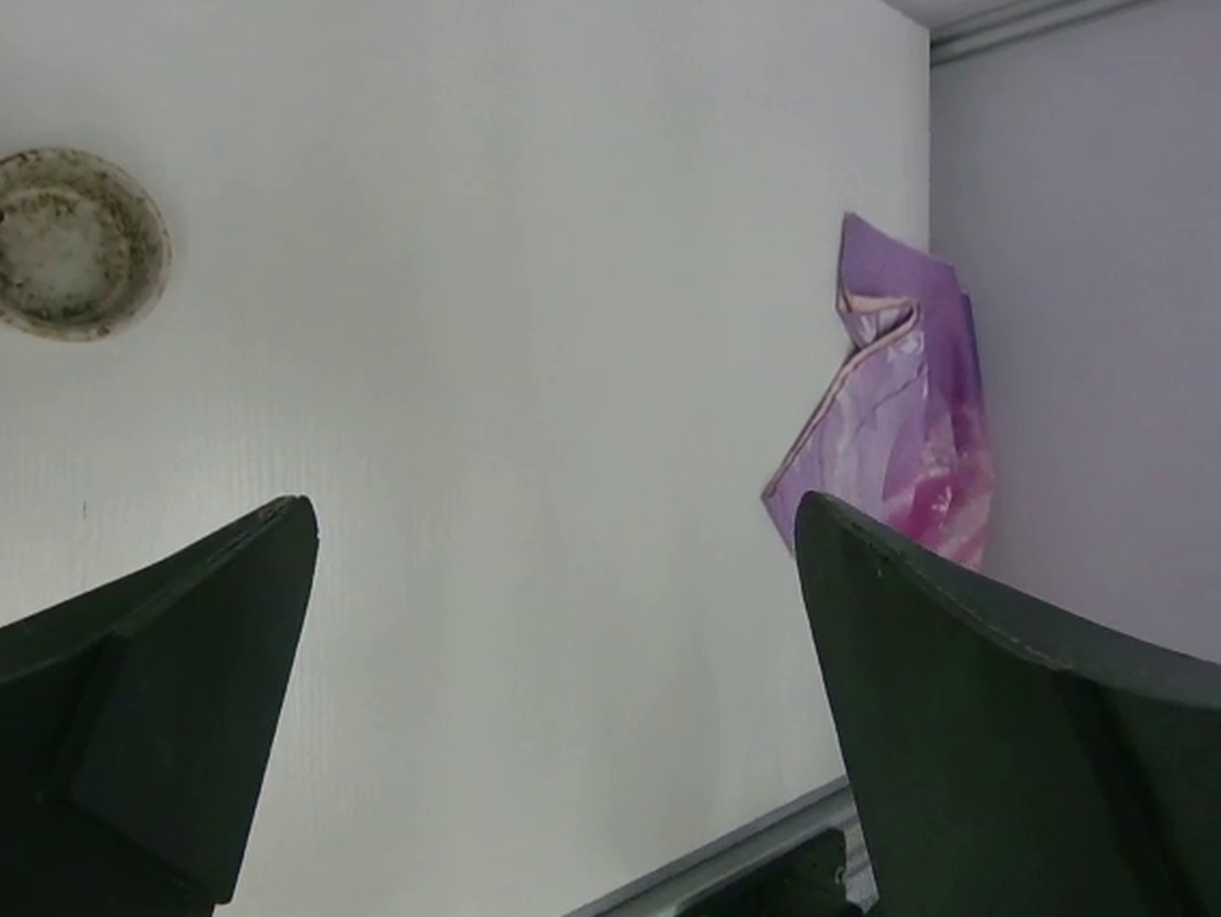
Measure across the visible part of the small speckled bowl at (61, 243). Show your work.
True size ≈ 7.3 cm
Edge pixels: (63, 148), (63, 339)
Size in pixels = 339 - 148 = 191 px
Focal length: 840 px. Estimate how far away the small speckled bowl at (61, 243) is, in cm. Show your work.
Distance = focal length · true size / size in pixels = 840 · 7.3 / 191 = 32.1 cm
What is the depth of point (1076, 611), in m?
0.766
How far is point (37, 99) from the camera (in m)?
0.338
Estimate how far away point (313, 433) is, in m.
0.414
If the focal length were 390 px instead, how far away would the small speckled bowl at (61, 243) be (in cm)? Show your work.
Distance = focal length · true size / size in pixels = 390 · 7.3 / 191 = 14.9 cm
